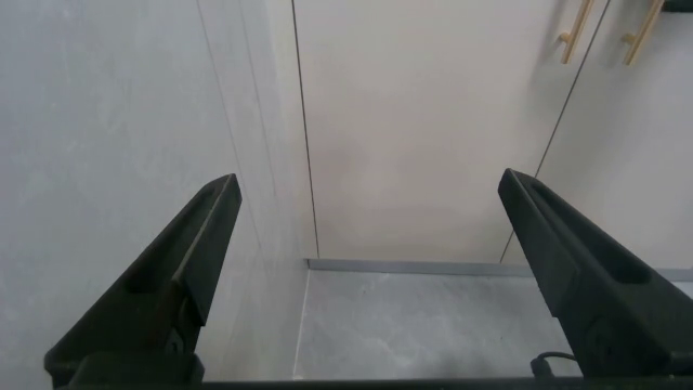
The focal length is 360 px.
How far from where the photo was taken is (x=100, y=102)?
169 mm

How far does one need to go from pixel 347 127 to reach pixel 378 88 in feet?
0.27

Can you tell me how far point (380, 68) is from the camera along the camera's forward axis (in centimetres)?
51.5

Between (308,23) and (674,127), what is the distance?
1.960 feet

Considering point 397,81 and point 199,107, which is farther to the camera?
point 397,81

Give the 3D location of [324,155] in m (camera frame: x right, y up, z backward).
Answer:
(-0.036, 0.076, -0.613)

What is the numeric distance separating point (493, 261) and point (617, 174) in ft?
0.94

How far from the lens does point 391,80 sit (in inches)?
20.66

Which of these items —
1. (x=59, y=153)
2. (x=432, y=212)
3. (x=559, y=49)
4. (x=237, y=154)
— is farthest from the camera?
(x=432, y=212)

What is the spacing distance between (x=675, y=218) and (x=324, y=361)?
2.487 ft

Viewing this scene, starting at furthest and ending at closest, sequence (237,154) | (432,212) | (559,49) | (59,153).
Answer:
1. (432,212)
2. (559,49)
3. (237,154)
4. (59,153)

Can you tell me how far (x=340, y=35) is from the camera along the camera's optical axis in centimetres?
48.5

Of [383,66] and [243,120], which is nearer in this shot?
[243,120]

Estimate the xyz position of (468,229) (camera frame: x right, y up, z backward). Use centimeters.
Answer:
(25.0, -6.0, -71.7)

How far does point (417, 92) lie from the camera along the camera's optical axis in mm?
536

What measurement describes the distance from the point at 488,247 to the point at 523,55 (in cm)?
40.1

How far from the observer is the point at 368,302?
82.3cm

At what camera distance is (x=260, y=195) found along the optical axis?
442 mm

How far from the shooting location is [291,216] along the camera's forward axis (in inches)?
25.65

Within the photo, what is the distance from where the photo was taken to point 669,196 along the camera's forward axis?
0.66 m

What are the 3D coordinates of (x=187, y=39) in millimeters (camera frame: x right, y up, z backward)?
(-111, 113, -248)

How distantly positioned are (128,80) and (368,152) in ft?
1.47
